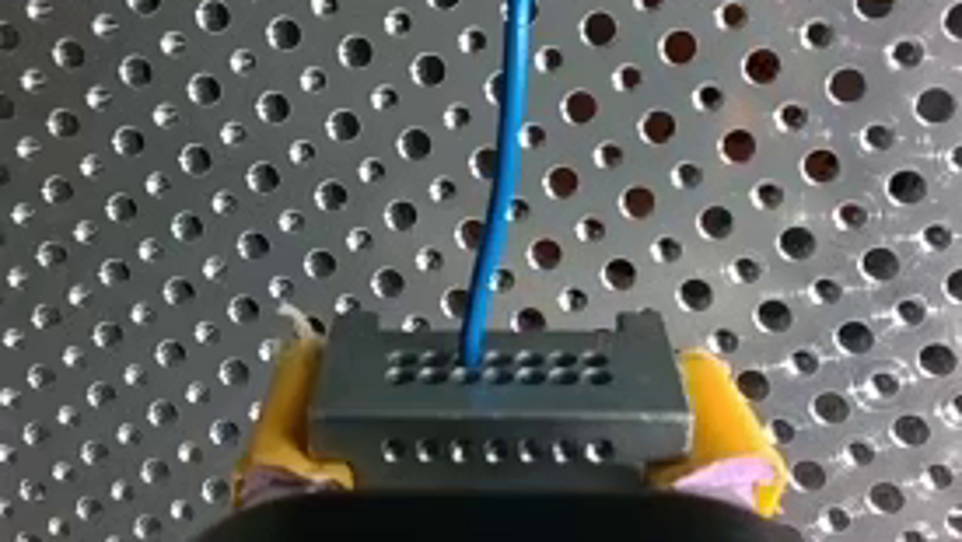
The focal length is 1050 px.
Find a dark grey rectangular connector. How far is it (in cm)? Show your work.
Pixel: (554, 417)
Edge pixels: (312, 404), (686, 399)
Span in the image = √((686 - 312)² + (404 - 399)²) = 374 px
True span ≈ 4.1 cm
Depth = focal length · true span / span in the image = 1050 · 4.1 / 374 = 11.5 cm
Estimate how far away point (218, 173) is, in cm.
29.1
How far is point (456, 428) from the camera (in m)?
0.112
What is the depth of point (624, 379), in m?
0.117
